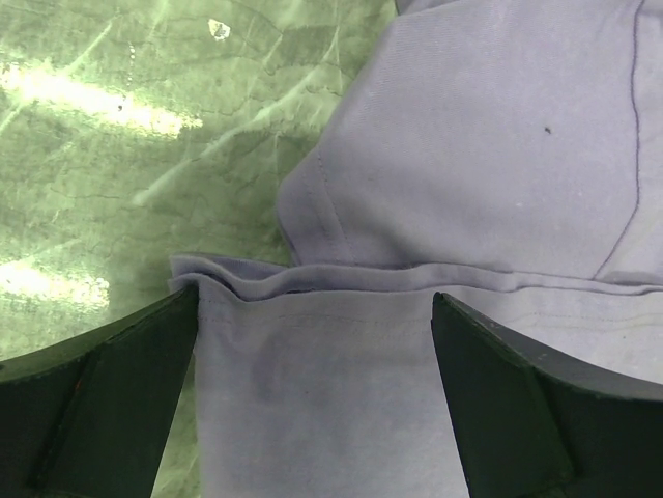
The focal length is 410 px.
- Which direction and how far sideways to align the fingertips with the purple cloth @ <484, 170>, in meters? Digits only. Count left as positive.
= -0.070
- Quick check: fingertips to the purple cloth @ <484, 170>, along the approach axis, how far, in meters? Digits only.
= 0.053
